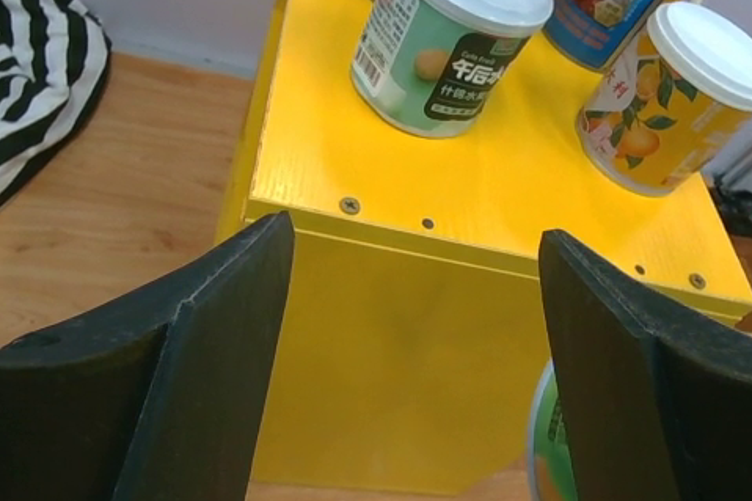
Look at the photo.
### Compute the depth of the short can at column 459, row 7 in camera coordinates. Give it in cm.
22.0

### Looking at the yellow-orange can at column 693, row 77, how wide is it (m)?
0.063

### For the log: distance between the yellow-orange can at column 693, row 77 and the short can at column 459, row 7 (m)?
0.111

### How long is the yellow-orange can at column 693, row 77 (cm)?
9.3

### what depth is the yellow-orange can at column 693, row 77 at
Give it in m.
0.259

